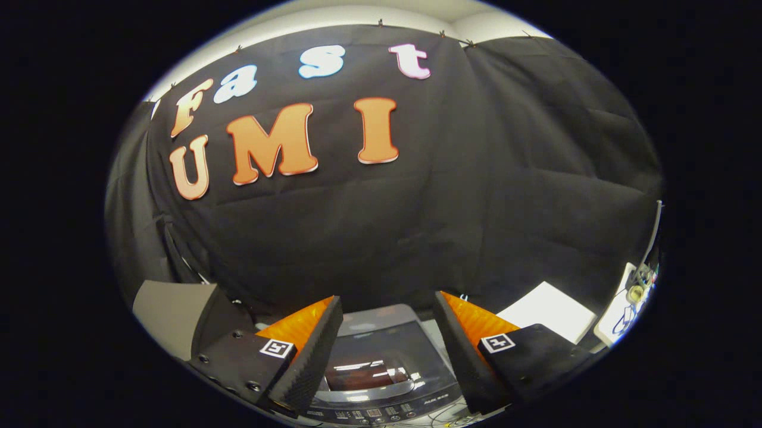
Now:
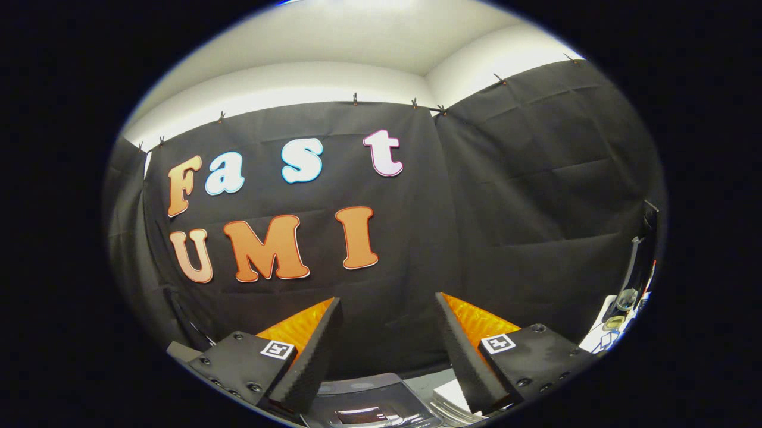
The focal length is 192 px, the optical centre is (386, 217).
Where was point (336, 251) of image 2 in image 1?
[351, 141]
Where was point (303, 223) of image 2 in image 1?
[316, 111]
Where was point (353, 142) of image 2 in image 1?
[377, 50]
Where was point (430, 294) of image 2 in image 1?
[449, 214]
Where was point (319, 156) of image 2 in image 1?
[340, 57]
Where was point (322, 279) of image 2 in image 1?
[331, 174]
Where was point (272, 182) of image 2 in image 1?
[286, 79]
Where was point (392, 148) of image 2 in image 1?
[419, 58]
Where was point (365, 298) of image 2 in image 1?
[380, 202]
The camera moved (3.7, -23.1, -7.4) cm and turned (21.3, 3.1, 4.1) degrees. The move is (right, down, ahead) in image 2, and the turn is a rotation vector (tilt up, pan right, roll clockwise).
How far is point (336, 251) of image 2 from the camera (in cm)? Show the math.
Match in image 1: (351, 141)
Lens distortion: too large to triangulate
Depth ≈ 86.3 cm
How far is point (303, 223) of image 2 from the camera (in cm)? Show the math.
Match in image 1: (316, 111)
Lens distortion: too large to triangulate
Depth ≈ 81.0 cm
